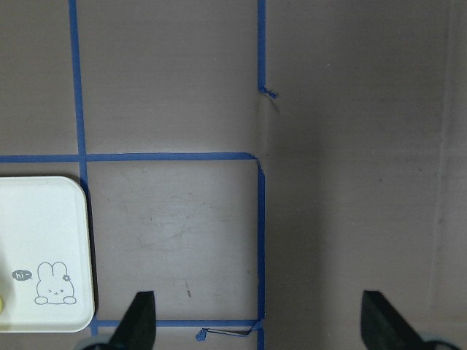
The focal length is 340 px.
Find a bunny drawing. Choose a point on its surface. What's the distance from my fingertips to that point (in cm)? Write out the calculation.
Where the fingertips would meet: pixel (261, 297), depth ~ 16.0 cm
Bunny drawing: pixel (55, 289), depth ~ 47.9 cm
Ahead = object depth - fingertip depth = 47.9 - 16.0 = 31.9 cm
Right of the fingertips ~ -26.7 cm
Down from the fingertips ~ 10.4 cm
Straight-line distance = sqrt(ahead**2 + right**2 + down**2) = sqrt(31.9**2 + (-26.7)**2 + 10.4**2) = 42.9 cm
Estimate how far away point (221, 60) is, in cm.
43.6
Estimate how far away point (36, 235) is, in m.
0.47
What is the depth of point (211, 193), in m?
0.46
